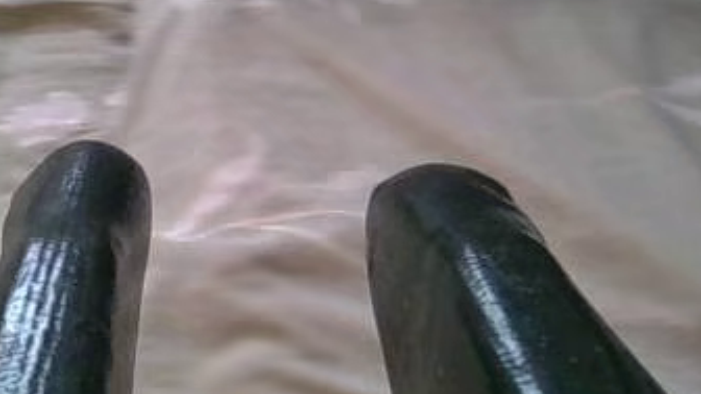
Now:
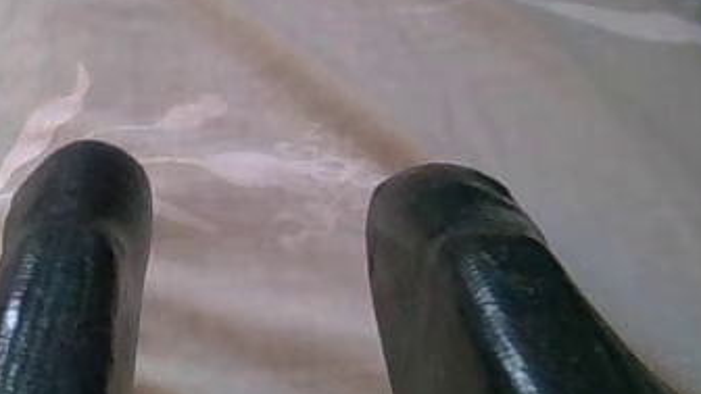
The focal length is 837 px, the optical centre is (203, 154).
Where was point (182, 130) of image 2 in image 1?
[352, 194]
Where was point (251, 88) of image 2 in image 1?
[408, 165]
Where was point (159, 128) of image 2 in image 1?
[331, 191]
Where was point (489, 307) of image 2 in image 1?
on the gripper
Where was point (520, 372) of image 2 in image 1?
on the gripper
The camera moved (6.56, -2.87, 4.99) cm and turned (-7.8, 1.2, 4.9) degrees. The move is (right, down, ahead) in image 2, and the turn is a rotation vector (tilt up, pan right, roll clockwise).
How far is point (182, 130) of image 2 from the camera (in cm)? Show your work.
Match in image 1: (352, 194)
Lens distortion: small
Corrected for the turn = (352, 194) rotated by (7.8, -1.2, -4.9) degrees = (332, 68)
Shift in x = 332 - 182 = 150 px
Pixels from centre = 332 - 203 = 129 px
Depth = (focal length · move right - pixels from centre · move ahead) / shift = (837 · 6.56 - 129 · 4.99) / 150 = (5490.72 - 643.71) / 150 = 4847.01 / 150 = 32.3 cm
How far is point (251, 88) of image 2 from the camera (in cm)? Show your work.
Match in image 1: (408, 165)
Lens distortion: small
Corrected for the turn = (408, 165) rotated by (7.8, -1.2, -4.9) degrees = (387, 34)
Shift in x = 387 - 251 = 136 px
Pixels from centre = 387 - 203 = 184 px
Depth = (focal length · move right - pixels from centre · move ahead) / shift = (837 · 6.56 - 184 · 4.99) / 136 = (5490.72 - 918.16) / 136 = 4572.56 / 136 = 33.6 cm
